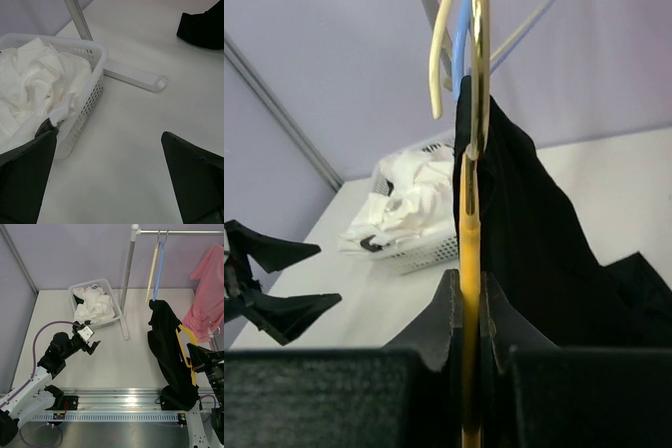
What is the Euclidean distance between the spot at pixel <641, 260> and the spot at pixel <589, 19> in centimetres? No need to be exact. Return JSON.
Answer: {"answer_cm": 43}
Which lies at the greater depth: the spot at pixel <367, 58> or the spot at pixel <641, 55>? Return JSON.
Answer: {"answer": "spot at pixel <367, 58>"}
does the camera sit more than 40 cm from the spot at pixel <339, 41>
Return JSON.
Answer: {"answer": true}
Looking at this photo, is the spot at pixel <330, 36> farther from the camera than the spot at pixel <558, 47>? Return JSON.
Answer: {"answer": true}
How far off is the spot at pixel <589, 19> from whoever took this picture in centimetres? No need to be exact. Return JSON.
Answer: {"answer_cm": 66}
